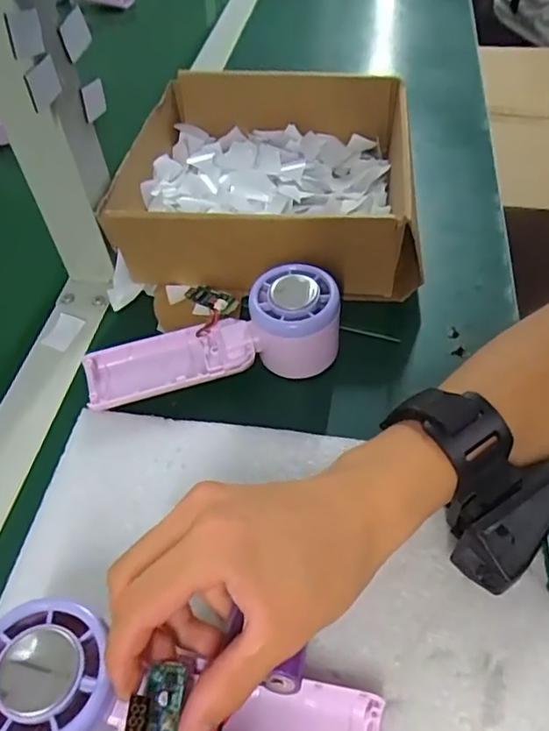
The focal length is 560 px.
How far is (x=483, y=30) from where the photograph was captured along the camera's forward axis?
1134mm

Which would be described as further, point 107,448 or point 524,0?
point 524,0

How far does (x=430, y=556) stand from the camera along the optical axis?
0.288m

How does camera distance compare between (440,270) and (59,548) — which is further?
(440,270)

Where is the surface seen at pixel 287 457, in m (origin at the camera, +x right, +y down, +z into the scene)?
(0.007, 0.053, 0.323)

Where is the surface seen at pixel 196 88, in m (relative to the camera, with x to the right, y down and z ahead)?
(-0.070, -0.249, 0.499)

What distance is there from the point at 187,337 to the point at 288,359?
6.9 cm

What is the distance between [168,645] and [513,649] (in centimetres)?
15.8

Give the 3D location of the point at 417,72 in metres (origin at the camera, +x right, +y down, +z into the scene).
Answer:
(0.159, -0.327, 0.620)

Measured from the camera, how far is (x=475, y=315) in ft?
1.300

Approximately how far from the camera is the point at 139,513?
0.309 m

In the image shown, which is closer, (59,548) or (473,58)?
(59,548)

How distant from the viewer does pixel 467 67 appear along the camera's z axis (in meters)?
0.637

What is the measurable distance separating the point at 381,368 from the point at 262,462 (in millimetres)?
111

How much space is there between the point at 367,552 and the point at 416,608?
59mm

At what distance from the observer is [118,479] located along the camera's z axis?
0.323m

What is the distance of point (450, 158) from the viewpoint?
1.700 ft

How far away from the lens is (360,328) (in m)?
0.394

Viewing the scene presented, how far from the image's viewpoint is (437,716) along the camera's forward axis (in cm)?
24.3

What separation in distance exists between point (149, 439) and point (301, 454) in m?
0.092

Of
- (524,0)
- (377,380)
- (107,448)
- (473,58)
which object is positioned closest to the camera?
(107,448)

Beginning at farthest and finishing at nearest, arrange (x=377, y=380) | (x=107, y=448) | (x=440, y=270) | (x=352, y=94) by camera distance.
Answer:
1. (x=352, y=94)
2. (x=440, y=270)
3. (x=377, y=380)
4. (x=107, y=448)

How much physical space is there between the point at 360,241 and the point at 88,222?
0.634 ft
